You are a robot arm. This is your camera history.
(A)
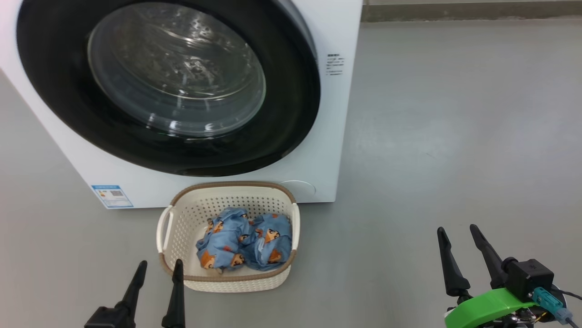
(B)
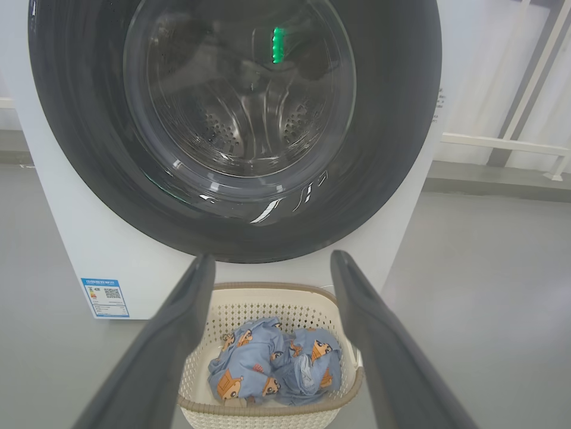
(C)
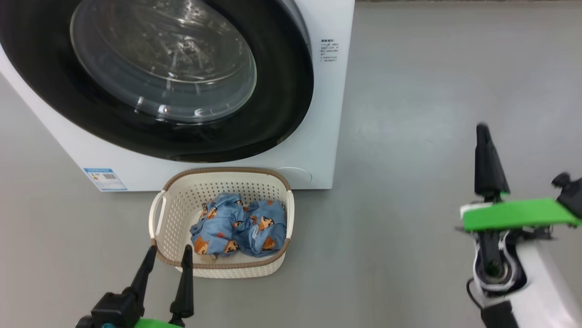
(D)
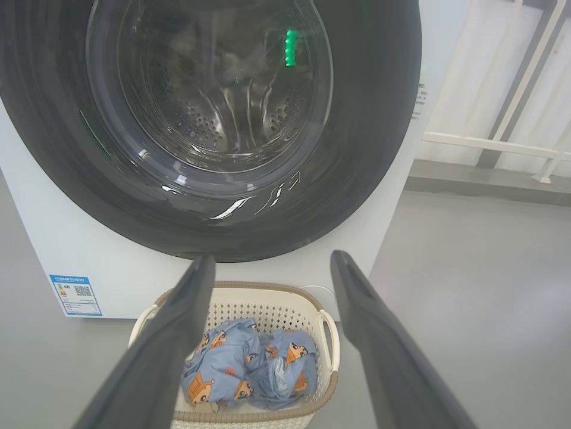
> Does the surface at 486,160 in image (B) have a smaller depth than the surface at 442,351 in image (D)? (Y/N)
N
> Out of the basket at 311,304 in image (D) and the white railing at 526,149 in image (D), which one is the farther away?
the white railing
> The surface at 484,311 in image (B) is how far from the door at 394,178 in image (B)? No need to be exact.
592 millimeters
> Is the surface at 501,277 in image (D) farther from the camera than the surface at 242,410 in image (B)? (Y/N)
Y
